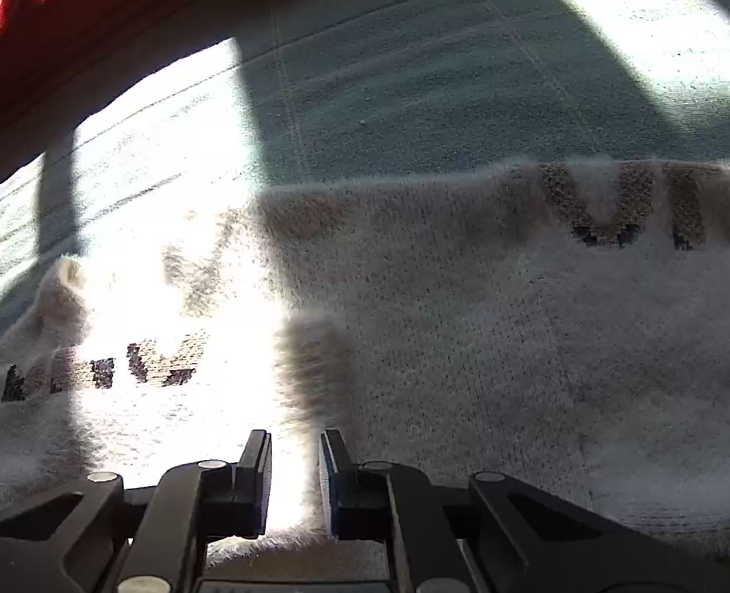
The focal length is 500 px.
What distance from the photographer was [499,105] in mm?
272

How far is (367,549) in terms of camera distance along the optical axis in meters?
0.171

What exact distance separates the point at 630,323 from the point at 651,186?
0.233 feet

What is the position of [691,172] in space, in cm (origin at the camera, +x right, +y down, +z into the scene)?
(16.0, -6.1, 20.5)

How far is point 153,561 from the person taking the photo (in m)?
0.059

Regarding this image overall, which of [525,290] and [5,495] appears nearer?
[525,290]

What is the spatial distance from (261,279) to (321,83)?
15.8cm

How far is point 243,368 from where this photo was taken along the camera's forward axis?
0.236 metres

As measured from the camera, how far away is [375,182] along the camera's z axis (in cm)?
24.9

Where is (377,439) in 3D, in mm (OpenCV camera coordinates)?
(6, 58, 202)

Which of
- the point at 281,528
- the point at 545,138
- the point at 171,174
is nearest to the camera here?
the point at 281,528

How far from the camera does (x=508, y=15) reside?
0.998 feet

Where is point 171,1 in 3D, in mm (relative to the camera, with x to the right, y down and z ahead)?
(-194, -321, 450)

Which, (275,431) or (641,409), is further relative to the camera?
(275,431)

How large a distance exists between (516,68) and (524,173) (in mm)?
102

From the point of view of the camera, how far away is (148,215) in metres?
0.330

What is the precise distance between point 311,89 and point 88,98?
0.282 m

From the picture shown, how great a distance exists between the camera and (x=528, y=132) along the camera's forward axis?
25.9cm

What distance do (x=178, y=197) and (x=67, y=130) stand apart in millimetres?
227

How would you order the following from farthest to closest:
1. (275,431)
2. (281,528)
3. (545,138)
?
(545,138) > (275,431) > (281,528)

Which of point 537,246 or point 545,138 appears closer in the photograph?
point 537,246

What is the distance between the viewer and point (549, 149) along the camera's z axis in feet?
0.822

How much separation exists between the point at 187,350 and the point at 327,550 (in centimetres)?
12.7
